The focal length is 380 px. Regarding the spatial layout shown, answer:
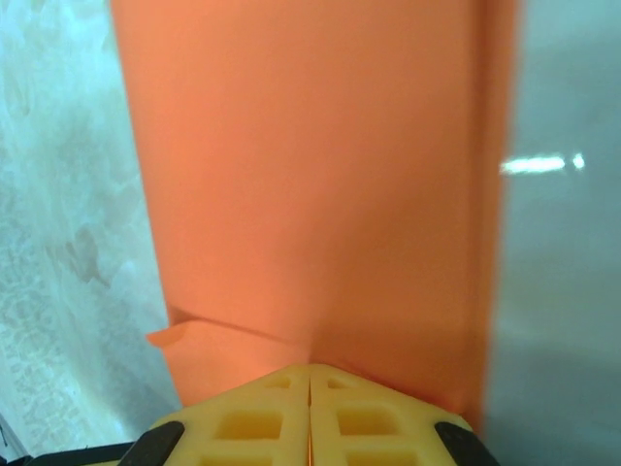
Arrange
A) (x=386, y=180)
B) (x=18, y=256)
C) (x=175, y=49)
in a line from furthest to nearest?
(x=18, y=256), (x=175, y=49), (x=386, y=180)

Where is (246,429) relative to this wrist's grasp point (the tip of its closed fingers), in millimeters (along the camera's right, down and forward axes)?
(-13, 1, -22)

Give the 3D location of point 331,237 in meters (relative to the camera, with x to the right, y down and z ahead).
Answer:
(0.004, 0.000, 0.080)

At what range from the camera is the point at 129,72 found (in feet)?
0.371

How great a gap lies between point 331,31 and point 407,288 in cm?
4.9

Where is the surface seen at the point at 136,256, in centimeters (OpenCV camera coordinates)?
(-6.5, 0.7, 14.3)

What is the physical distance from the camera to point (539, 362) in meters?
0.061

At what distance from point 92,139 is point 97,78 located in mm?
24

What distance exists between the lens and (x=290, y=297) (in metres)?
0.092

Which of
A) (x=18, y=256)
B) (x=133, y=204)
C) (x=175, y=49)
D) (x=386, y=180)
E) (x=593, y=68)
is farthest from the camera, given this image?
(x=18, y=256)

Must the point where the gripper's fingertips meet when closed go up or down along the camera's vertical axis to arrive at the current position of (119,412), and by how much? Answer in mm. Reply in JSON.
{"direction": "down", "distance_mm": 56}

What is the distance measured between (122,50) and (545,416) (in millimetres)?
138

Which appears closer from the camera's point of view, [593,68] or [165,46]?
[593,68]

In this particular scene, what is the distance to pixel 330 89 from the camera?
0.072m

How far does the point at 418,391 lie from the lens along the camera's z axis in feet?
0.246

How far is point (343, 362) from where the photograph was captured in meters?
0.087

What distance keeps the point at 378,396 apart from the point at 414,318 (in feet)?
0.053

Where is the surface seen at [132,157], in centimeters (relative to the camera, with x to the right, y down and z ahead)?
(-6.0, -2.7, 12.8)

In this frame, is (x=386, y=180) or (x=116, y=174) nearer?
(x=386, y=180)

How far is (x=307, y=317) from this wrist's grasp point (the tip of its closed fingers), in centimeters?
1.7

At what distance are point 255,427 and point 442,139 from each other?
6.2 cm

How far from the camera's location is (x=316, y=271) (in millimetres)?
84

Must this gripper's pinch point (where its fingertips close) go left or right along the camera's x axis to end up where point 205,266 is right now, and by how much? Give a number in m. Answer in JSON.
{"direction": "left", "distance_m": 0.031}

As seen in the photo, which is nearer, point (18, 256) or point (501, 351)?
point (501, 351)

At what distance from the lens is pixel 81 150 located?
152mm

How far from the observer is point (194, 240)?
0.363 ft

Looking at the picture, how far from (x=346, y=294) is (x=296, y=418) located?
0.088ft
